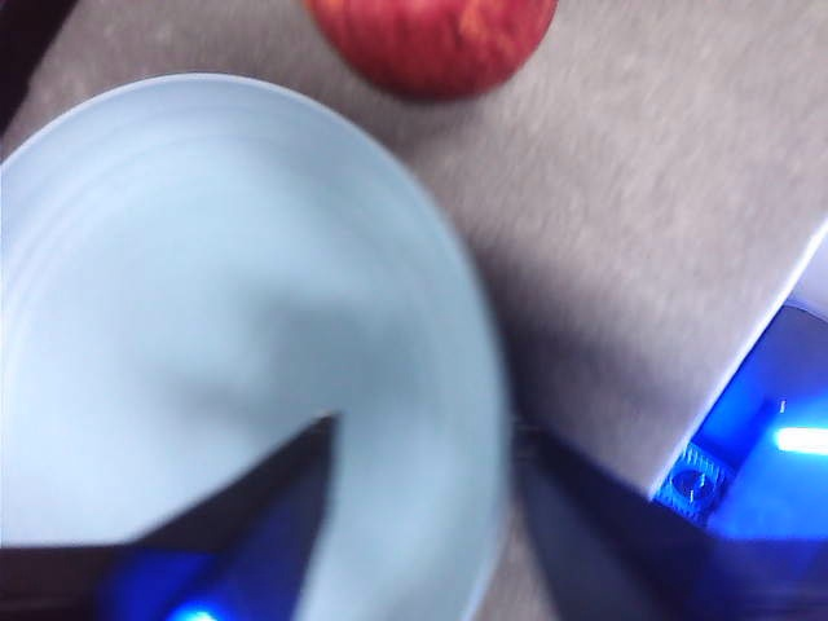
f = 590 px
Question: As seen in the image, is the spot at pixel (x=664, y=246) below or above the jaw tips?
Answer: above

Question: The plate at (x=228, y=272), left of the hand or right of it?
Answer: left

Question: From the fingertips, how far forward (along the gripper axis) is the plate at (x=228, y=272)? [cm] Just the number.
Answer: 7.4

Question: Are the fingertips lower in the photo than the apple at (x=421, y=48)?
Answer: yes

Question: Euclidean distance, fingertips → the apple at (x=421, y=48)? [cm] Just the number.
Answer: 10.4

